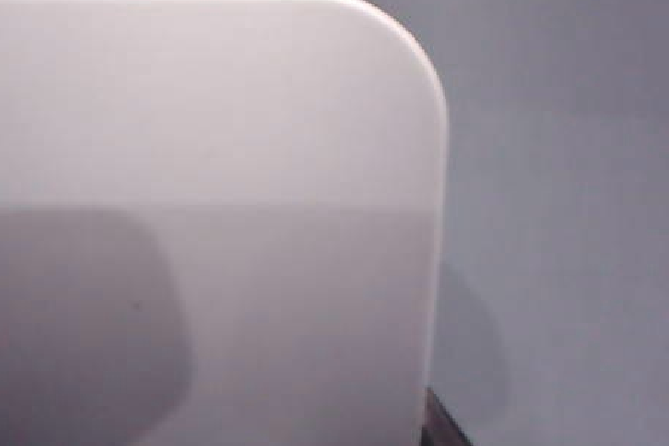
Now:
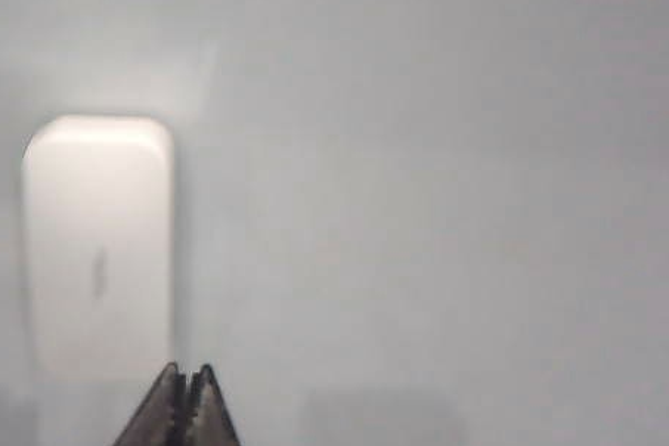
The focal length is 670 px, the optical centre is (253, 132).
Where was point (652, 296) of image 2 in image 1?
out of view
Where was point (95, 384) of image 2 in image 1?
out of view
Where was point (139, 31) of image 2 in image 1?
out of view
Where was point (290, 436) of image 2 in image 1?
out of view
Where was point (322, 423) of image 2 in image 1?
out of view
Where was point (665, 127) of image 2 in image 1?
out of view
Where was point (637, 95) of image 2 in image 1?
out of view
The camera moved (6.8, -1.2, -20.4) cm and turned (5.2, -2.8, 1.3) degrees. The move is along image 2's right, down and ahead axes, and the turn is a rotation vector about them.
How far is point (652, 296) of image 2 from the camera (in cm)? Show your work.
Same point in image 1: out of view, so can't triangulate
Depth: about 33.9 cm
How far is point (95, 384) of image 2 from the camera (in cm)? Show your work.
Same point in image 1: out of view, so can't triangulate
Depth: about 32.6 cm
